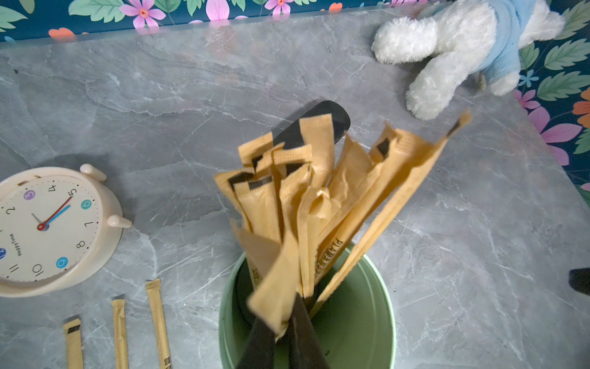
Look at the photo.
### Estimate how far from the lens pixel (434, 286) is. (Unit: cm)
29.5 cm

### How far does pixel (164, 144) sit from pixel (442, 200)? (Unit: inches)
17.3 in

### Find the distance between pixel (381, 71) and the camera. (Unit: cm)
40.3 cm

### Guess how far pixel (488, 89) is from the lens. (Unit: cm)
38.4 cm

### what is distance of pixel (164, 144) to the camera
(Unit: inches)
11.5 in

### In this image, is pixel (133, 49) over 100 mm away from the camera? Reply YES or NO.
YES

